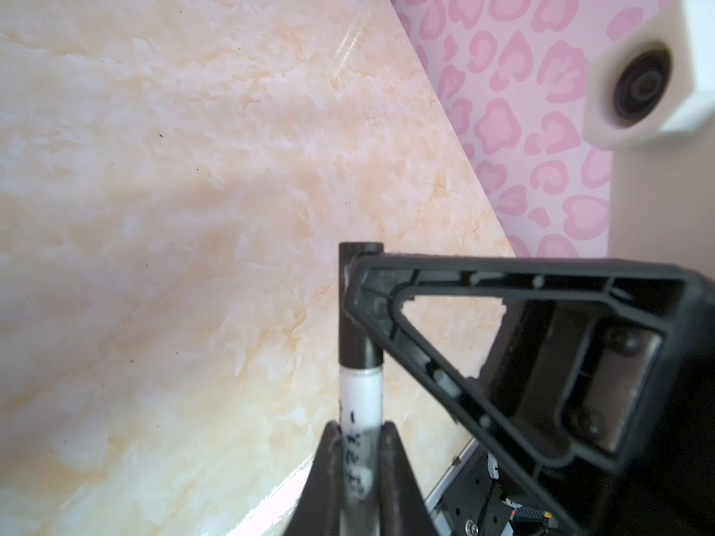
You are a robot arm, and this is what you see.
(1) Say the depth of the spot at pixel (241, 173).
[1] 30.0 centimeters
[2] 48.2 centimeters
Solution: [1]
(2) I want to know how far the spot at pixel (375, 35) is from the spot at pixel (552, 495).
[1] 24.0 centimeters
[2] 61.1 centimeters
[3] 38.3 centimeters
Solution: [2]
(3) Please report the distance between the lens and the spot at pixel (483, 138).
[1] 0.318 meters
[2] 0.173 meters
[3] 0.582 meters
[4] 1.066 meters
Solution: [3]
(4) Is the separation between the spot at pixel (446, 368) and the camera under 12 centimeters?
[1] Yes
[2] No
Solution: [1]
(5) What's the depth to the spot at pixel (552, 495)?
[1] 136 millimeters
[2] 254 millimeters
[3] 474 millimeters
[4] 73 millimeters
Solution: [4]
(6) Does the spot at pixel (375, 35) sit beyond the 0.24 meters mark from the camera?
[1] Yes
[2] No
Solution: [1]
